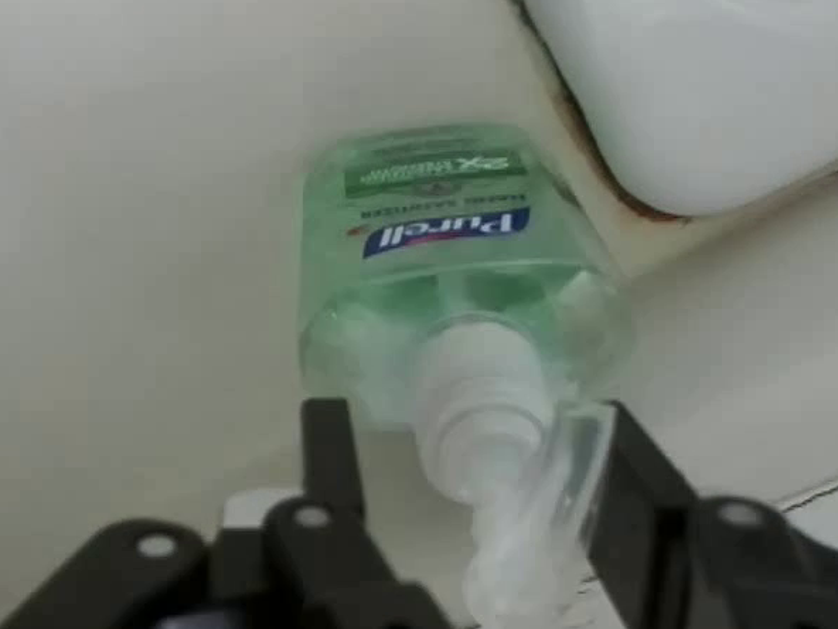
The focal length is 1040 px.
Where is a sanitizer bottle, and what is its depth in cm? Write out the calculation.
Pixel: (460, 298)
Edge pixels: (383, 427), (605, 263)
Size in pixels = sqrt((605 - 383)^2 + (427 - 263)^2) = 276 px
True size: about 5.7 cm
Depth = focal length * true size / size in pixels = 1040 * 5.7 / 276 = 21.5 cm
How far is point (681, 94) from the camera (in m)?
0.28
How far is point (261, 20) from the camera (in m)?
0.28
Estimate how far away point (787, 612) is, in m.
0.10
